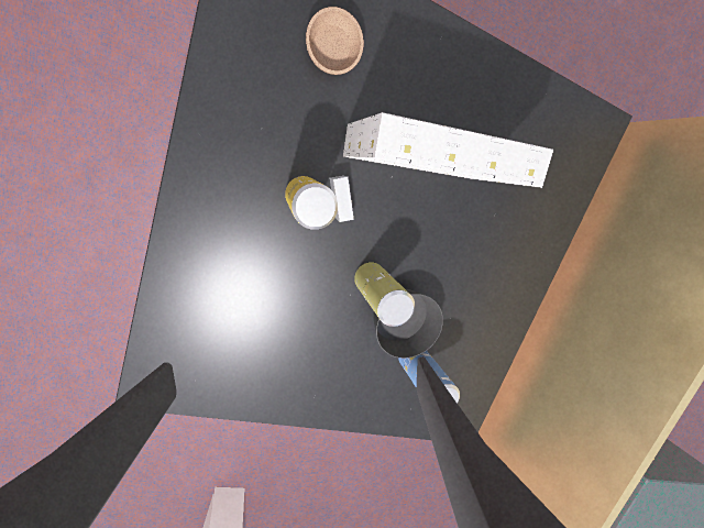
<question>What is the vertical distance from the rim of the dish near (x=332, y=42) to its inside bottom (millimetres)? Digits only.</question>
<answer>22</answer>
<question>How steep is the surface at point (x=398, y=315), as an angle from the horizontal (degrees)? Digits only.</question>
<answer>0</answer>
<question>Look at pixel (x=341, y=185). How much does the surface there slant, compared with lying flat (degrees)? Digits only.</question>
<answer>1</answer>
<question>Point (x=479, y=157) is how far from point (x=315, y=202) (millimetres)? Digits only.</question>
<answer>194</answer>
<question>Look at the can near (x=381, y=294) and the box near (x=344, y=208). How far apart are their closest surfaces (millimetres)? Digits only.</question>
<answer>83</answer>
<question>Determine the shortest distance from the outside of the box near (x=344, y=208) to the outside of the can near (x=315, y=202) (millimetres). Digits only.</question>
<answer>17</answer>
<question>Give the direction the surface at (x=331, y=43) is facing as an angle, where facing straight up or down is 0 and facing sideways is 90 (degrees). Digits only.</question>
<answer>0</answer>
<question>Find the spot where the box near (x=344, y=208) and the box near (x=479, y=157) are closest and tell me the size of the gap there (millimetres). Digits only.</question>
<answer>27</answer>
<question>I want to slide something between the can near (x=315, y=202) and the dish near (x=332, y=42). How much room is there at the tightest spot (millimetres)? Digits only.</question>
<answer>137</answer>
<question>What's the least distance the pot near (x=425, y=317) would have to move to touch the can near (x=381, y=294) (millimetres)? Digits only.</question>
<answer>9</answer>
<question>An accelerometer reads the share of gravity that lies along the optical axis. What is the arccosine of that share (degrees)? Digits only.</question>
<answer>22</answer>
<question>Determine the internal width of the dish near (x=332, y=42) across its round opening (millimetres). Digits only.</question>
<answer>67</answer>
